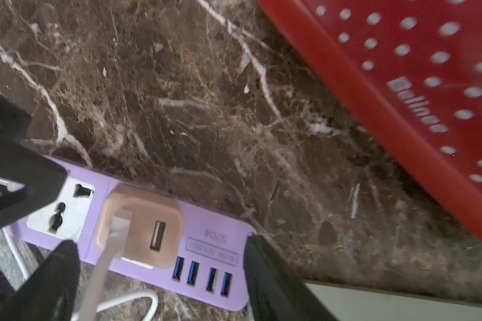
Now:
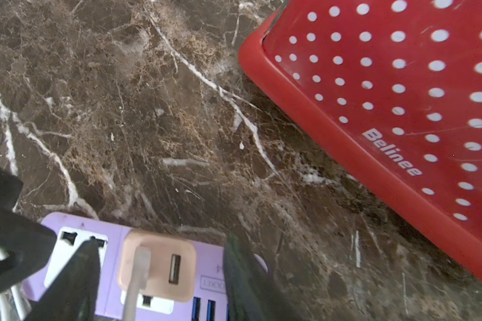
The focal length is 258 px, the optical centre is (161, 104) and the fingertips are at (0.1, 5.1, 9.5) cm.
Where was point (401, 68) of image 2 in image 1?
[461, 2]
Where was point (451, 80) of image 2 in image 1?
out of view
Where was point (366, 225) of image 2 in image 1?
[369, 179]
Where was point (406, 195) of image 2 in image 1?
[421, 152]
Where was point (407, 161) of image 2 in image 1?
[433, 116]
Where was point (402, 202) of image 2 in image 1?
[414, 159]
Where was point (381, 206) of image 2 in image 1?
[389, 161]
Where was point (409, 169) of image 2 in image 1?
[433, 125]
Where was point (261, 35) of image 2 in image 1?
out of view
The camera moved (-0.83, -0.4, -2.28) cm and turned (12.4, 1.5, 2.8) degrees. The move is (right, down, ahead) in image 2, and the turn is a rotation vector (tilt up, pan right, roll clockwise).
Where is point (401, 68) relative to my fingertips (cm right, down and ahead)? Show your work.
Same point in image 1: (461, 2)
Lens distortion: small, but non-square pixels can throw off triangulation
Estimated depth ≈ 15.8 cm
Right of the camera = (x - centre x) · depth / focal length = (401 - 161) · 15.8 / 258 = 14.7 cm
Down from the camera = (y - centre y) · depth / focal length = (68 - 104) · 15.8 / 258 = -2.2 cm
Offset = (right, down, depth) - fingertips = (14.7, -2.2, 15.8) - (0.1, 5.1, 9.5) = (14.6, -7.3, 6.3) cm
Would the fingertips close on that exact spot? no
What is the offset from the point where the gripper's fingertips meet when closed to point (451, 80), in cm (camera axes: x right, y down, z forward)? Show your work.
Same point in image 1: out of view, so can't triangulate
Estimated depth ≈ 14.3 cm
Right of the camera ≈ 16.2 cm
Down from the camera ≈ -1.2 cm
Offset = (right, down, depth) - fingertips = (16.2, -1.2, 14.3) - (0.1, 5.1, 9.5) = (16.1, -6.3, 4.8) cm
Would the fingertips close on that exact spot? no
